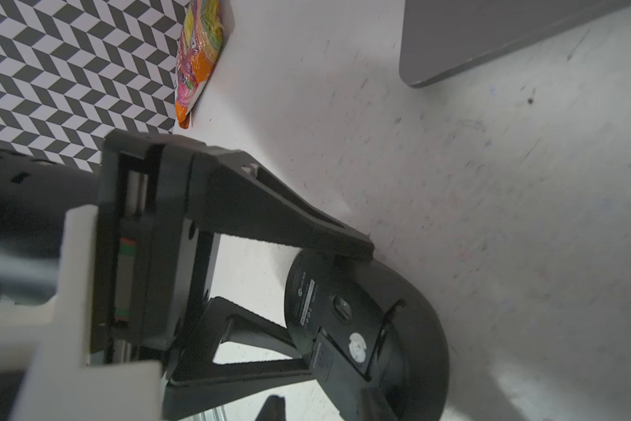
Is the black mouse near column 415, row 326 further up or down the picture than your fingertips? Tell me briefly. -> The black mouse near column 415, row 326 is further up in the picture.
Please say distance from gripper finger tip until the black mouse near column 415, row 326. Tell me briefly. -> Something like 4.6 cm.
